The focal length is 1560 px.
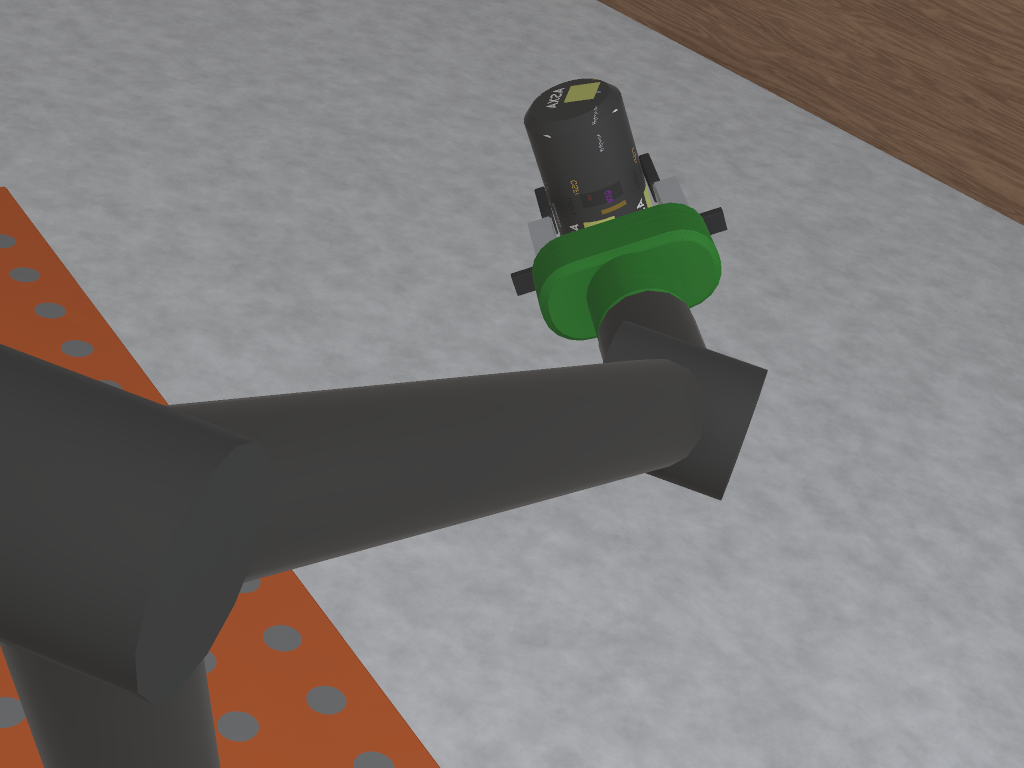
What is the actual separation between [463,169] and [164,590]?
3124 mm

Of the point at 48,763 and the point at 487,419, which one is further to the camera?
the point at 487,419

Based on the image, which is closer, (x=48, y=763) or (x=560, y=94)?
(x=48, y=763)

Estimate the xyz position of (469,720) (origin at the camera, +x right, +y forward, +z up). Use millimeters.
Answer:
(-54, 1989, -430)

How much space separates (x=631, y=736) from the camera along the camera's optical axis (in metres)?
2.027

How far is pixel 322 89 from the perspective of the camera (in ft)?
12.004

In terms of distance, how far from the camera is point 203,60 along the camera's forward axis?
143.92 inches

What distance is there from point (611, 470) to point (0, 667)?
0.406m

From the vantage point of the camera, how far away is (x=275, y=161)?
327.2cm

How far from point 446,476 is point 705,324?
258.0 cm

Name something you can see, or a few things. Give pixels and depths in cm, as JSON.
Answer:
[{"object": "jar", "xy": [586, 154], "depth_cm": 92.8}]

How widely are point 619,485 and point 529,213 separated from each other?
0.971 m

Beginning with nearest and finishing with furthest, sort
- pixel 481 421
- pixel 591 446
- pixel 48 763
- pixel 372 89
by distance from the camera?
pixel 48 763, pixel 481 421, pixel 591 446, pixel 372 89

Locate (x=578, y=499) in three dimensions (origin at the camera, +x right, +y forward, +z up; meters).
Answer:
(0.105, 2.457, -0.182)

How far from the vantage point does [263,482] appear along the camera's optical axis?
1.328 feet

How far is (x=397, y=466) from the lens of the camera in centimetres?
48.3

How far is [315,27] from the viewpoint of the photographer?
3.999 m

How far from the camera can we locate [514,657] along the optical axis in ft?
6.921
